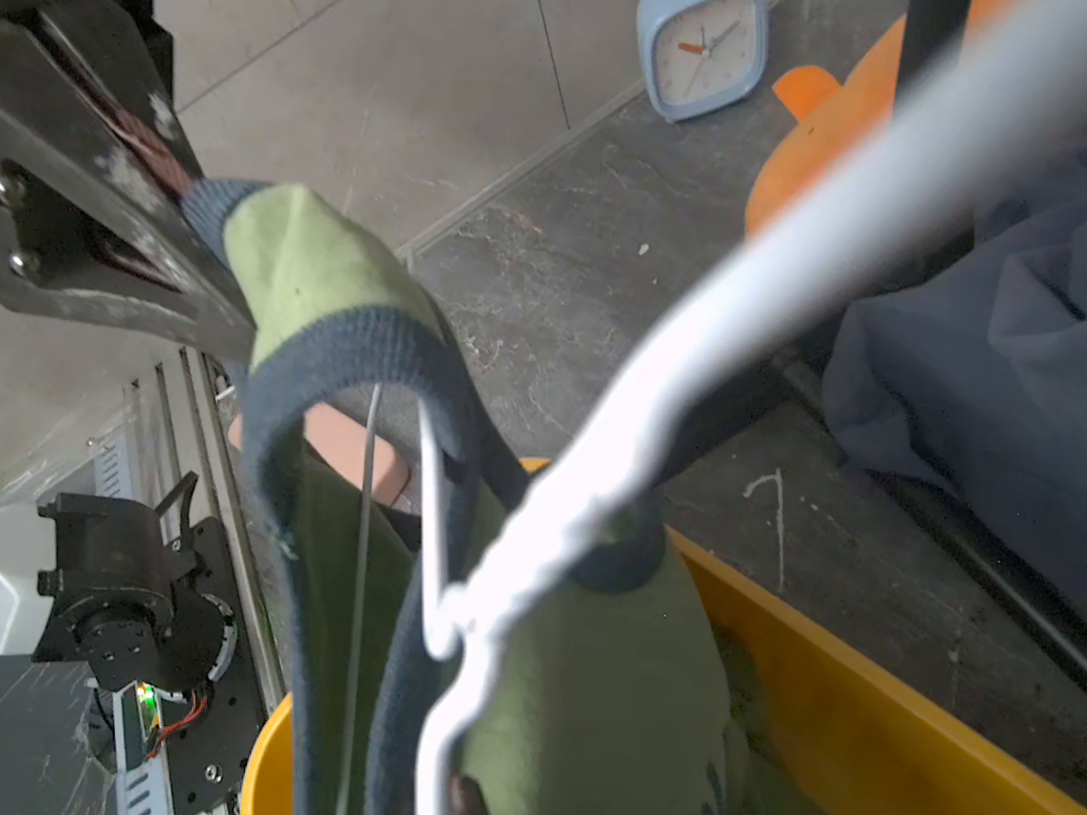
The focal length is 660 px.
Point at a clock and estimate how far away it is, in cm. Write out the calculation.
Location: (706, 3)
Opposite edges: (639, 49), (767, 21)
Size in the image = √((767 - 639)² + (49 - 21)²) = 131 px
True size ≈ 9.6 cm
Depth = focal length · true size / size in the image = 660 · 9.6 / 131 = 48.4 cm
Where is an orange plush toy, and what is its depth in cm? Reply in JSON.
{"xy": [836, 109], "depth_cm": 41.8}
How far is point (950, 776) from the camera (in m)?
0.250
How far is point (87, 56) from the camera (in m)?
0.146
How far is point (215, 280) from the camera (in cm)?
14.8
